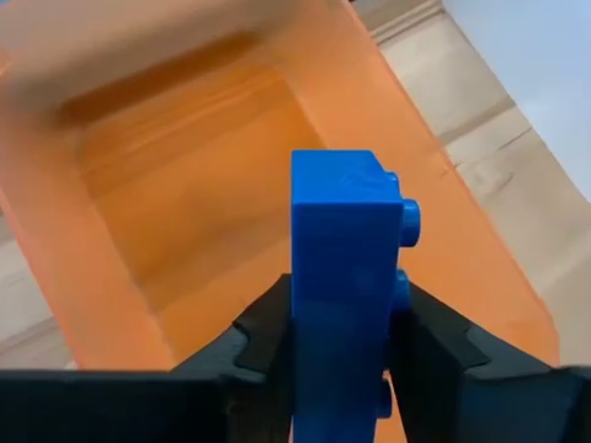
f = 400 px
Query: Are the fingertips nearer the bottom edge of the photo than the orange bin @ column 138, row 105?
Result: Yes
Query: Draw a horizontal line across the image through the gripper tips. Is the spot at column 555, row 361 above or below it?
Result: Below
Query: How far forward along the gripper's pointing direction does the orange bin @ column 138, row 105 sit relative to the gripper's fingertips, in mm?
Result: Roughly 97 millimeters
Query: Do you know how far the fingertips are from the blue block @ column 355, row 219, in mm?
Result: Roughly 42 millimeters
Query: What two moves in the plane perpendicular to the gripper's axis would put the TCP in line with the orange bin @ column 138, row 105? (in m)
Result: 0.089 meters to the left and 0.045 meters up
